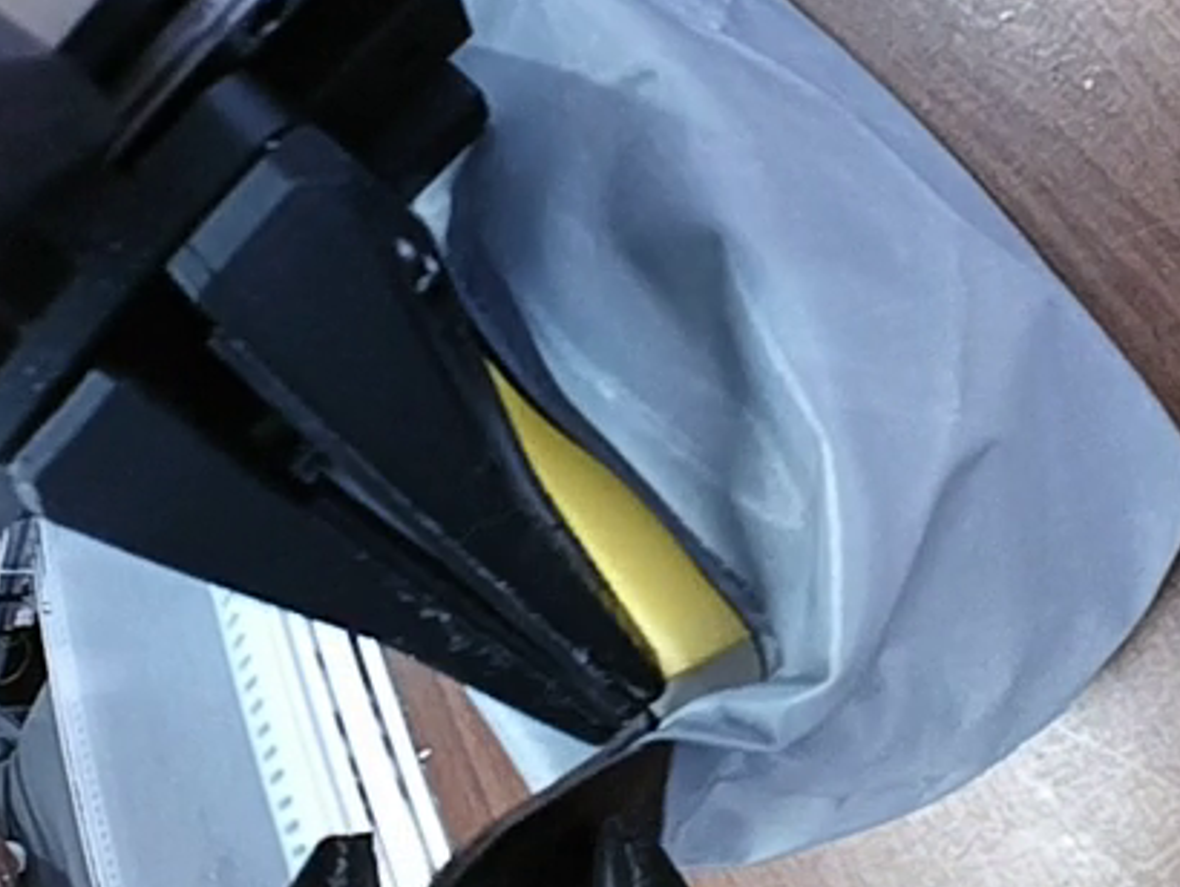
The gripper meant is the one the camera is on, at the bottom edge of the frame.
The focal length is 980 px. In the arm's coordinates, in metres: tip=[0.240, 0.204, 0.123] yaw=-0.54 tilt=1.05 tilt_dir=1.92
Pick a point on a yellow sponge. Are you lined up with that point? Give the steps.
Yellow sponge: pixel (689, 626)
Where the gripper would land if it went straight down: (692, 811)
Offset right in the picture ≈ 0.002 m
Offset up in the picture ≈ 0.024 m
Picture right, in the arm's axes = (cos(yaw), sin(yaw)) = (cos(-0.54), sin(-0.54)) = (0.858, -0.514)
Picture up, in the arm's axes = (-sin(yaw), cos(yaw)) = (0.514, 0.858)
Move = offset right * picture right + offset up * picture up = 0.002 * (0.858, -0.514) + 0.024 * (0.514, 0.858) = (0.014, 0.020) m
New position = tip + move = (0.240, 0.204) + (0.014, 0.020) = (0.254, 0.224) m
Length of the move = sqrt(0.014^2 + 0.020^2) = 0.024 m
Lined up (within 0.02 m)? 0.024 >= 0.02, so no
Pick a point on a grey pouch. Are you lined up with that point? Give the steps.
Grey pouch: pixel (720, 251)
Where the gripper would land if it went straight down: (692, 811)
Offset right in the picture ≈ 0.012 m
Offset up in the picture ≈ 0.068 m
Picture right, in the arm's axes = (cos(yaw), sin(yaw)) = (cos(-0.54), sin(-0.54)) = (0.858, -0.514)
Picture up, in the arm's axes = (-sin(yaw), cos(yaw)) = (0.514, 0.858)
Move = offset right * picture right + offset up * picture up = 0.012 * (0.858, -0.514) + 0.068 * (0.514, 0.858) = (0.045, 0.052) m
New position = tip + move = (0.240, 0.204) + (0.045, 0.052) = (0.285, 0.256) m
Length of the move = sqrt(0.045^2 + 0.052^2) = 0.069 m
Lined up (within 0.02 m)? 0.069 >= 0.02, so no
